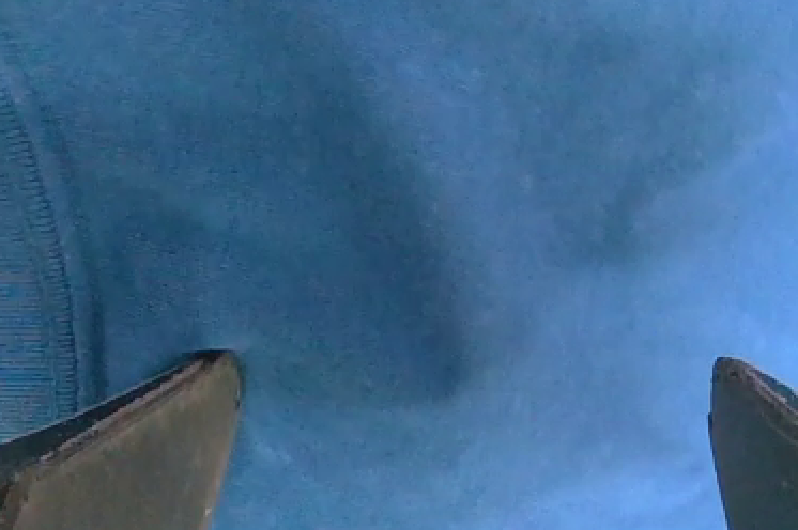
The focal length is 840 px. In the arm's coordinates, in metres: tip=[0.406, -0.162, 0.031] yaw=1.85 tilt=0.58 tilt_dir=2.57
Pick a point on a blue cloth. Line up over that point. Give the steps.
Blue cloth: at (476, 90)
Going straight down, the gripper lands at: (445, 343)
Gap right in the image ≈ 0.008 m
Gap up in the image ≈ 0.047 m
Image right, in the arm's axes = (cos(yaw), sin(yaw)) = (cos(1.85), sin(1.85)) = (-0.276, 0.961)
Image up, in the arm's axes = (-sin(yaw), cos(yaw)) = (-0.961, -0.276)
Move = gap right × image right + gap up × image up = 0.008 × (-0.276, 0.961) + 0.047 × (-0.961, -0.276) = (-0.047, -0.005) m
Target = tip + move = (0.406, -0.162) + (-0.047, -0.005) = (0.359, -0.167) m
Distance to move = √((-0.047)² + (-0.005)²) = 0.047 m
Lined up already (within 0.02 m)? 0.047 ≥ 0.02, so no
